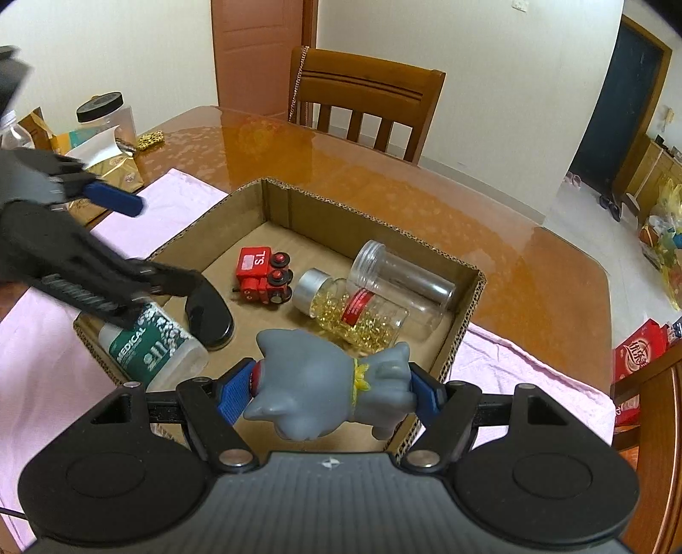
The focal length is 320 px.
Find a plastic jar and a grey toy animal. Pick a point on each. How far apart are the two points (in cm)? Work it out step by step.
Plastic jar: at (363, 318), depth ≈ 24.2 cm
Grey toy animal: at (311, 387), depth ≈ 11.3 cm
Offset in the image plane ≈ 3.6 cm
Depth offset = 24.2 - 11.3 = 12.9 cm
Distance = √(offset in the image plane² + depth offset²) = √(3.6² + 12.9²) = 13.4 cm
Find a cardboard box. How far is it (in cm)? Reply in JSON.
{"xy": [323, 233], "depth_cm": 33.4}
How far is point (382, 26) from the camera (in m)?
1.387
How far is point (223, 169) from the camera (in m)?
0.460
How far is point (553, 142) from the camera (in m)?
1.340
